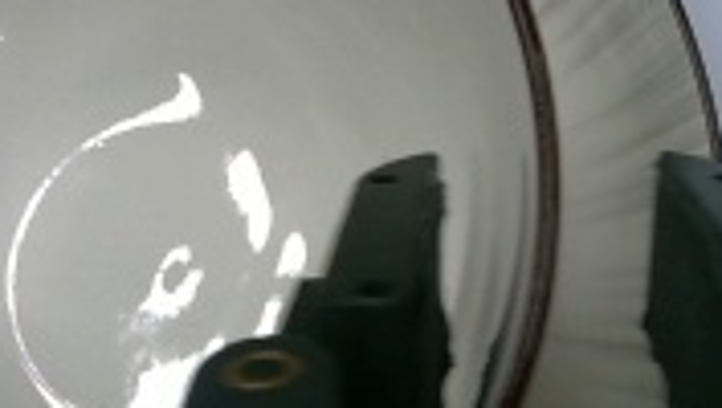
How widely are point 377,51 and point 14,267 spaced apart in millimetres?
73

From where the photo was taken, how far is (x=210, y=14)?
0.532ft

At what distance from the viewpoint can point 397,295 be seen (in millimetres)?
82

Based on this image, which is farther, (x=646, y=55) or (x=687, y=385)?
(x=646, y=55)

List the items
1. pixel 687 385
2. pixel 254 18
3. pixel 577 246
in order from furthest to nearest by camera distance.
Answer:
pixel 254 18
pixel 577 246
pixel 687 385

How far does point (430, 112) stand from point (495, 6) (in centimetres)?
2.0

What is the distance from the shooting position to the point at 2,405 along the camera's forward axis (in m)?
0.16

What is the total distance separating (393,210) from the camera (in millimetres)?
99

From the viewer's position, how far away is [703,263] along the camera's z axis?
0.09 meters

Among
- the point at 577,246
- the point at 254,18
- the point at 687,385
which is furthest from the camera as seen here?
the point at 254,18

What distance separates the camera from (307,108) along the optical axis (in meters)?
0.16

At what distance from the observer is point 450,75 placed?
0.15m

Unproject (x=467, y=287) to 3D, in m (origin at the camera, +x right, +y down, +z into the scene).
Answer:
(0.017, 0.013, 0.140)

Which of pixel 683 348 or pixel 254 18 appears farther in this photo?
pixel 254 18

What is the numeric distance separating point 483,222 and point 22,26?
0.09 m

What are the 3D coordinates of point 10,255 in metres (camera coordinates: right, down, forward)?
(-0.059, 0.009, 0.162)

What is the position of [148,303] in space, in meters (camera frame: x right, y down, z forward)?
(-0.035, 0.017, 0.155)

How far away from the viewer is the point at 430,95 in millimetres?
150

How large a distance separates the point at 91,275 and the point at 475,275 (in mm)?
66

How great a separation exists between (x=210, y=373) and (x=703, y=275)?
1.94 inches

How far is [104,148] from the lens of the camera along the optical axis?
16.3 cm

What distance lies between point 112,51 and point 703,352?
0.12 meters
